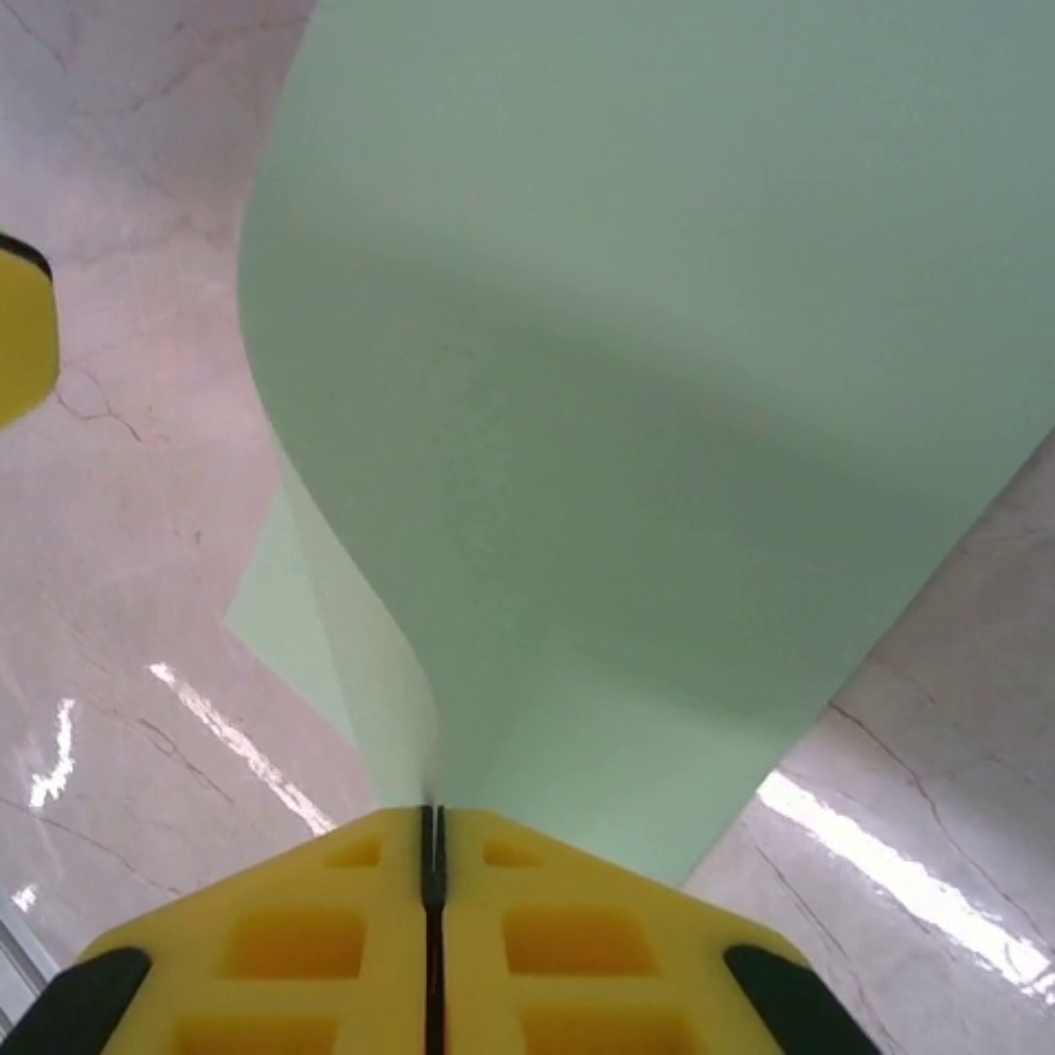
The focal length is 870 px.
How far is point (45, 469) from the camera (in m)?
0.21
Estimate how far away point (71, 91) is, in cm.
18.7
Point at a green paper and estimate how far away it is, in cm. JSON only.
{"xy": [662, 319], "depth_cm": 12.2}
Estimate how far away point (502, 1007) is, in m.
0.06
